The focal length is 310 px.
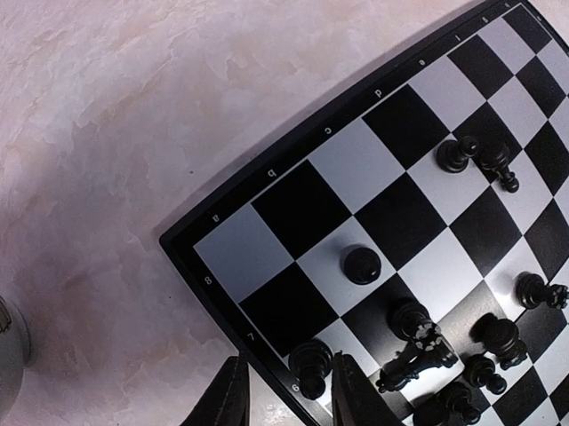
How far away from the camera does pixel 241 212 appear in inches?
5.40

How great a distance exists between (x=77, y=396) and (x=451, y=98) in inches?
11.18

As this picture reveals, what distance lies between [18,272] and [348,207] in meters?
0.223

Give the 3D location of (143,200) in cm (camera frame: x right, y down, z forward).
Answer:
(-7.7, -0.7, 15.9)

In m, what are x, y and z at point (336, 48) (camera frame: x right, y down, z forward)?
(0.029, -0.092, 0.158)

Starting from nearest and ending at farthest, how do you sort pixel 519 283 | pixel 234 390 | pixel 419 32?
1. pixel 234 390
2. pixel 519 283
3. pixel 419 32

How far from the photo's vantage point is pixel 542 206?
0.125 metres

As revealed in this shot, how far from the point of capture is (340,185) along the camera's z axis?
13.4 cm

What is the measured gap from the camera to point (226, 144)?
15.8 cm

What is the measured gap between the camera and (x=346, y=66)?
15.6 cm

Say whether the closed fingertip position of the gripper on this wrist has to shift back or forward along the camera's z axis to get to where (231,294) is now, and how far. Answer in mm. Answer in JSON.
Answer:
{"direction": "forward", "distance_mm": 40}

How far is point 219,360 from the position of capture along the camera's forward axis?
148 millimetres

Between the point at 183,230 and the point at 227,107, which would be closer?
the point at 183,230

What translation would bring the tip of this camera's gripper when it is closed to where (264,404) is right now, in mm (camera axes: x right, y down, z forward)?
(-12, 50, 50)

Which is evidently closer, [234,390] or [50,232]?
[234,390]

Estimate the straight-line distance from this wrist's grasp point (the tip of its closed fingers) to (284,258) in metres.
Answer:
0.050

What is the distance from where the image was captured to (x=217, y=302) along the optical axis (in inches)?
5.30

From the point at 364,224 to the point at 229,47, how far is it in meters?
0.124

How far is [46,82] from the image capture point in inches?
6.88

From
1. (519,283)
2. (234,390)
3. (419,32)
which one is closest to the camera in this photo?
(234,390)

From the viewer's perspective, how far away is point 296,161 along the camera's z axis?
5.39 inches

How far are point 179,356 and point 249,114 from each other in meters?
0.134

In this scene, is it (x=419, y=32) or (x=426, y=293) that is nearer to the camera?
(x=426, y=293)

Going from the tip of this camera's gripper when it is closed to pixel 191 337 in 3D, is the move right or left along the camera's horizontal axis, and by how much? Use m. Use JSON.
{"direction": "left", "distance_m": 0.050}

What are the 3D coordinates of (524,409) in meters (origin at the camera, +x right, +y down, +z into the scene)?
(0.133, 0.110, 0.115)

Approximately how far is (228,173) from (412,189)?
88 millimetres

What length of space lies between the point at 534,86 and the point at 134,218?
240 mm
